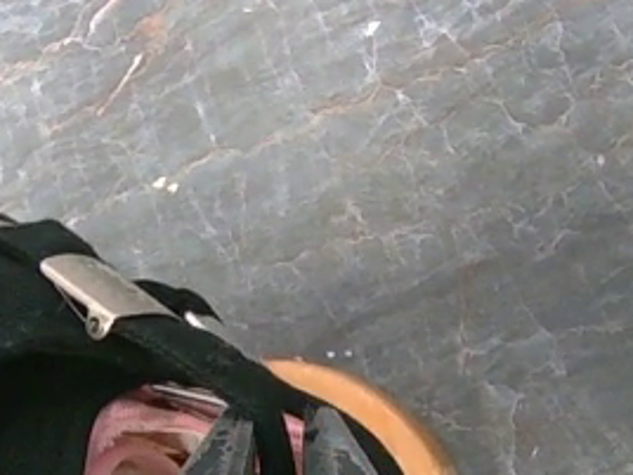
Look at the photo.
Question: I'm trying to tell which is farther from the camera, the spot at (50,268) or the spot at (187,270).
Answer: The spot at (187,270)

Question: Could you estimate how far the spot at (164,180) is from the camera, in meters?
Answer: Approximately 0.403 m

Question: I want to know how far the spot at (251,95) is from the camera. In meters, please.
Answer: Approximately 0.395 m

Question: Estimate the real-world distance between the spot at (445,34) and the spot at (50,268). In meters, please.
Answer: Approximately 0.252 m

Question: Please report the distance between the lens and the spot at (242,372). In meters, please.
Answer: Approximately 0.144 m

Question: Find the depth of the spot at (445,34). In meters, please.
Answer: Approximately 0.367 m

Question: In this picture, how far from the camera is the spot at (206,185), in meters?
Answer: Approximately 0.394 m

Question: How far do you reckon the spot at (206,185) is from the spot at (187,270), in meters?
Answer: Approximately 0.037 m

